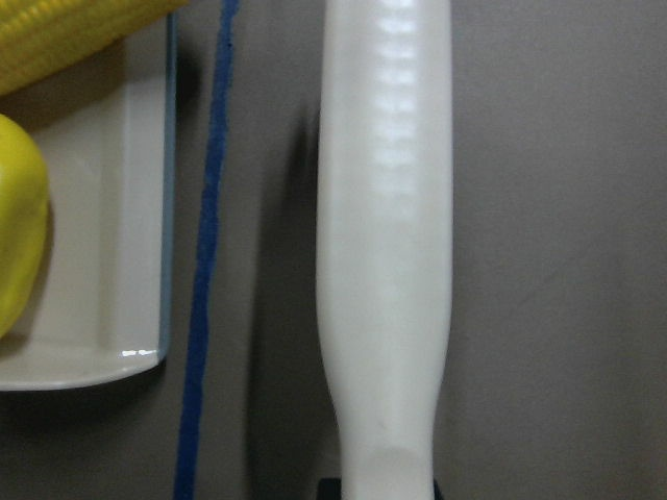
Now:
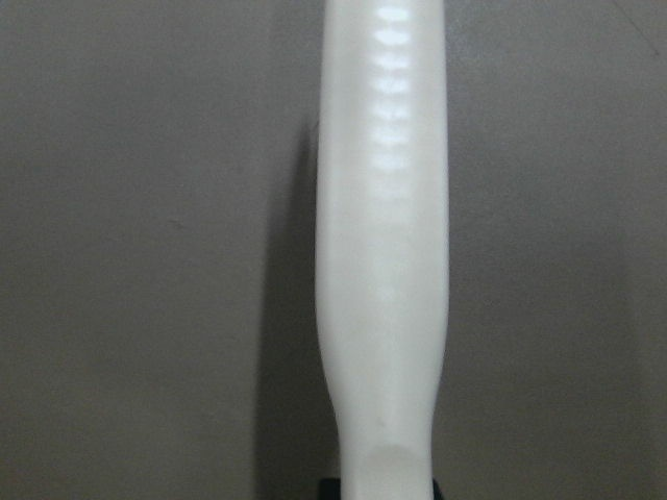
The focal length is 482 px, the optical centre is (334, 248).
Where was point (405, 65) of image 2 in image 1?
moved
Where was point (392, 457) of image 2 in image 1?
moved
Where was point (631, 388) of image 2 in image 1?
out of view
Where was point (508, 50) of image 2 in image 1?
out of view
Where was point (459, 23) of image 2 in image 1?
out of view
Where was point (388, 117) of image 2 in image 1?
moved
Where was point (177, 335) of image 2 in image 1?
hidden
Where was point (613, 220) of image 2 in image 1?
out of view
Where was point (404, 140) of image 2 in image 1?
moved
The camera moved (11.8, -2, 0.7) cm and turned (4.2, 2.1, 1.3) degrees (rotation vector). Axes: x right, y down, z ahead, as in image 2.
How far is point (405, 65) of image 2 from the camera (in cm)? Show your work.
Same point in image 1: it moved, so can't triangulate
Depth by eye ≈ 13.5 cm
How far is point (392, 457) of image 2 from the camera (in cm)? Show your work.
Same point in image 1: it moved, so can't triangulate
Depth by eye ≈ 11.7 cm
